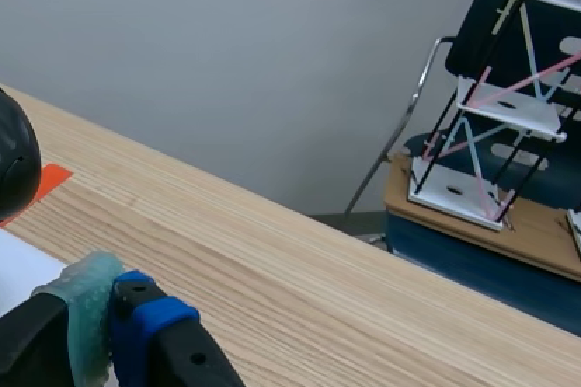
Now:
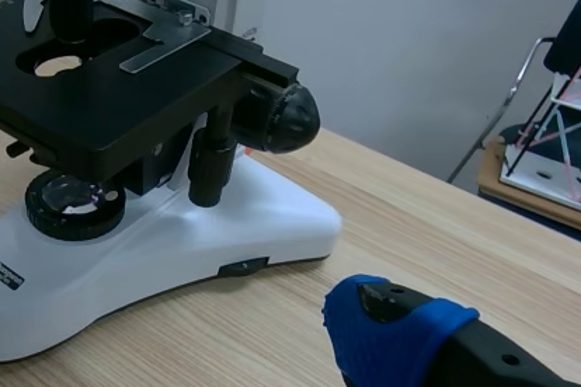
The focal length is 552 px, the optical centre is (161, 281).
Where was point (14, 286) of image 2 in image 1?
out of view
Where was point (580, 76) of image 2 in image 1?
[486, 79]
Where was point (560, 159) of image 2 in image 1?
[471, 171]
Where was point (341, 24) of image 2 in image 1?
[228, 26]
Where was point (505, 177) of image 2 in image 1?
[414, 194]
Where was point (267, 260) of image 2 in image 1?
out of view
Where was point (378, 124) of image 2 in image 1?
[277, 136]
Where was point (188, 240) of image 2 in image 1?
out of view
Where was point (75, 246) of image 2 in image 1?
out of view
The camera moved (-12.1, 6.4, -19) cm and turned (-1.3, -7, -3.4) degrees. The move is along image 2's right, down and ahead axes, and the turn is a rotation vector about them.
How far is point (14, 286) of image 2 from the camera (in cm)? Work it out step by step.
In image 1: out of view, so can't triangulate
Depth by eye: about 34.1 cm
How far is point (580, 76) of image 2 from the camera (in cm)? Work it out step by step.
In image 1: (486, 79)
Lens distortion: too large to triangulate
Depth by eye: about 100.0 cm
